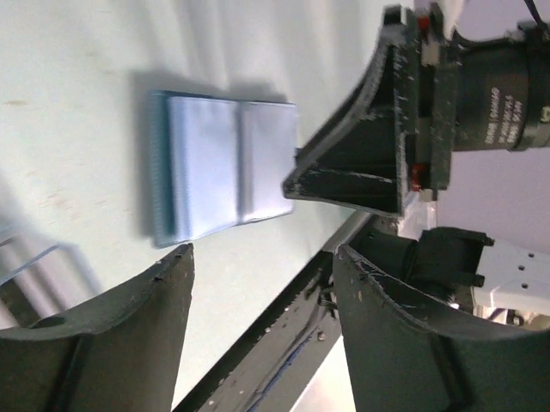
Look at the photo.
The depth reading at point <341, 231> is 0.457 m.
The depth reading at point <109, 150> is 0.220 m.
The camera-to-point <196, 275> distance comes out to 0.287 m.
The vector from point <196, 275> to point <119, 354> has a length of 0.216 m.
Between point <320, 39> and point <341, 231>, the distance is 0.220 m.
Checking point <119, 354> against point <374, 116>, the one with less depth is point <119, 354>.
